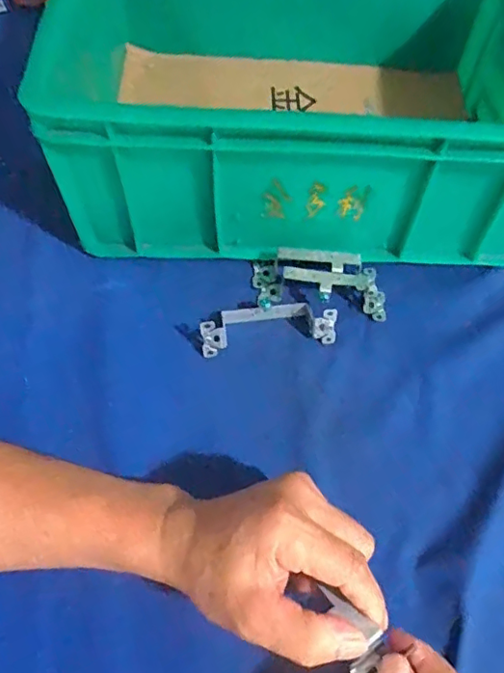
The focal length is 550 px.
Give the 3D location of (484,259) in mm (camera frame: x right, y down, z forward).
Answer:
(209, -69, 476)

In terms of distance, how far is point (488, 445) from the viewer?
1.274ft

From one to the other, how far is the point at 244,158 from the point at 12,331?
248mm

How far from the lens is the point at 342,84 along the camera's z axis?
617 mm

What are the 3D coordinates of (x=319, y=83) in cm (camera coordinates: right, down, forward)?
(7.5, -27.7, 60.6)

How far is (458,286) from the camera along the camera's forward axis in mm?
475

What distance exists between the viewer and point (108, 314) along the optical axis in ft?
1.533

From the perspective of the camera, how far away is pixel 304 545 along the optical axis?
26.8 cm

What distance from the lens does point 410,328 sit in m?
0.455

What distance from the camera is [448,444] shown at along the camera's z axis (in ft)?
1.298

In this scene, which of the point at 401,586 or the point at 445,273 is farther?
the point at 445,273

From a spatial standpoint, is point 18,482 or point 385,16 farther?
point 385,16

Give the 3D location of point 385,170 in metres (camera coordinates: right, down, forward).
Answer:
(0.100, -0.123, 0.401)

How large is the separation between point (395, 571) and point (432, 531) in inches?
1.45

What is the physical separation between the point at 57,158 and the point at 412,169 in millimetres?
253

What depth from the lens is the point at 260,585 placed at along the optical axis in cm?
27.0

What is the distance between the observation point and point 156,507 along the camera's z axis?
321mm

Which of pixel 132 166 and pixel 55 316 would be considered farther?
pixel 55 316

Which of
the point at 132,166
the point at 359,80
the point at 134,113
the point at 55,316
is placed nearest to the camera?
the point at 134,113

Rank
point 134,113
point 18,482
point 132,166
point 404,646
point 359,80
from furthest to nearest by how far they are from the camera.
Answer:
point 359,80, point 132,166, point 134,113, point 18,482, point 404,646

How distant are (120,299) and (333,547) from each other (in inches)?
11.18

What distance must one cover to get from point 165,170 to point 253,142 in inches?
2.74
